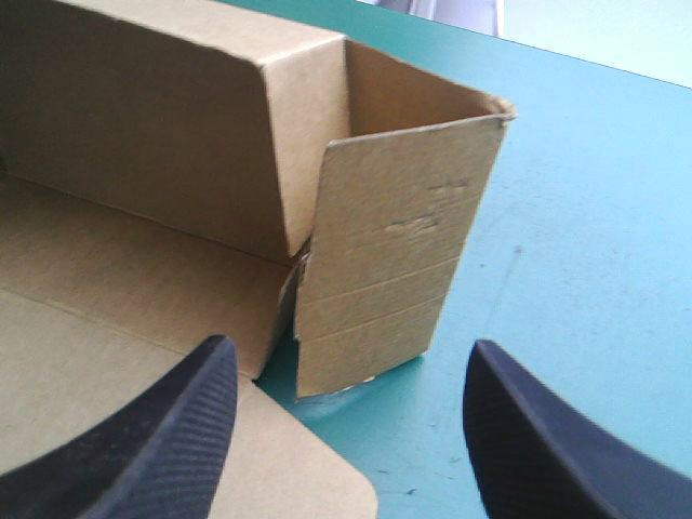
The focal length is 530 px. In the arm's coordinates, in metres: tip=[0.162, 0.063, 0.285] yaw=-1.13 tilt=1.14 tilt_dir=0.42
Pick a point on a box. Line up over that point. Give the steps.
Box: at (171, 188)
Where the gripper would land: below the image
Error right in the image ≈ -0.118 m
Error up in the image ≈ 0.231 m
Image right, in the arm's axes = (cos(yaw), sin(yaw)) = (cos(-1.13), sin(-1.13)) = (0.427, -0.904)
Image up, in the arm's axes = (-sin(yaw), cos(yaw)) = (0.904, 0.427)
Move = error right × image right + error up × image up = -0.118 × (0.427, -0.904) + 0.231 × (0.904, 0.427) = (0.158, 0.205) m
Goal = tip + move = (0.162, 0.063) + (0.158, 0.205) = (0.320, 0.268) m
Length of the move = √(0.158² + 0.205²) = 0.259 m
Lined up already (within 0.02 m)? 0.259 ≥ 0.02, so no
